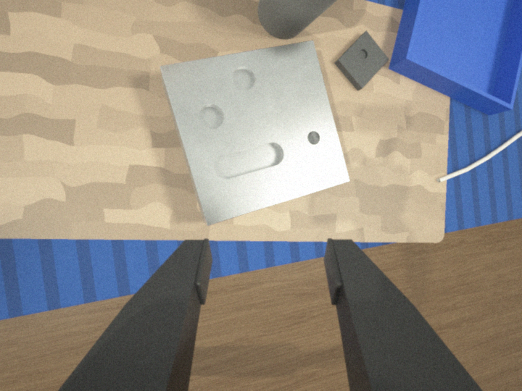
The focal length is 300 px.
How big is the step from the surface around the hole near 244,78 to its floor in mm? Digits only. 7
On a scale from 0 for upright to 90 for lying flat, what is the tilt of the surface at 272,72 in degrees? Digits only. 90
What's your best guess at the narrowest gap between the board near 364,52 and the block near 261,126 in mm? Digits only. 51
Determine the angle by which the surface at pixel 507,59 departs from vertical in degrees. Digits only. 0
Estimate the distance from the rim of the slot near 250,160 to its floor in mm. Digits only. 11
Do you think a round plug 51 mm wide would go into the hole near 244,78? No
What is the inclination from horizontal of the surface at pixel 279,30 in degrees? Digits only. 83
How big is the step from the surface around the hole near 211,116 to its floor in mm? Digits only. 10
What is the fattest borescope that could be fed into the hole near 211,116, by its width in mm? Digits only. 26
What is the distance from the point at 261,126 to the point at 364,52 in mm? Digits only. 199
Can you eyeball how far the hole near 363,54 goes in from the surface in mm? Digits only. 4
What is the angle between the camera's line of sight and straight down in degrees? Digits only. 15
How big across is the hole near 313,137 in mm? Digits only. 16
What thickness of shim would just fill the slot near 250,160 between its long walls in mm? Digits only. 26
